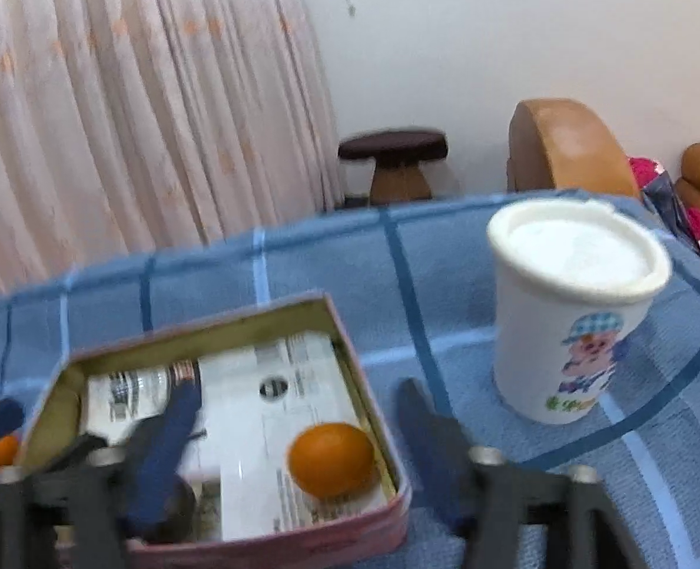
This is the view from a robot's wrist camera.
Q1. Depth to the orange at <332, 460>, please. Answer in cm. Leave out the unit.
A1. 14.1

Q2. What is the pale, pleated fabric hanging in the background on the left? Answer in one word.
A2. Curtain

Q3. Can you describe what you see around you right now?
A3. I see a surface covered with a blue checked cloth, with a shallow open container lined with printed paper and holding a round orange fruit. A white cup with a cartoon pig on it stands to the right. Behind are a pale curtain, a dark-topped stool and some tan furniture against a light wall.

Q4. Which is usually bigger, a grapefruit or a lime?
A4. A grapefruit

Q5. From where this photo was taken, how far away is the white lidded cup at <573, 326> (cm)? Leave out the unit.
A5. 12.9

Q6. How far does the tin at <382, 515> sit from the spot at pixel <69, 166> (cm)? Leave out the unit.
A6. 131.3

